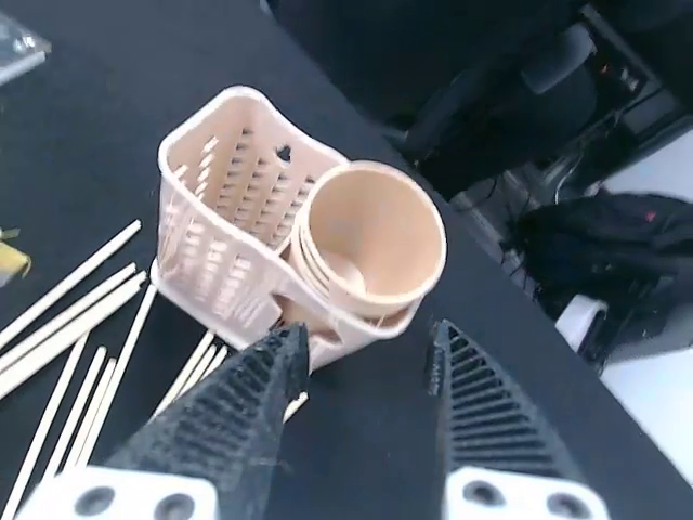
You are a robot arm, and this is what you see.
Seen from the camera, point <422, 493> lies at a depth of thirty-eight centimetres.
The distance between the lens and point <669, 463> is forty-seven centimetres.
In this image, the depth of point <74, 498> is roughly seven centimetres.
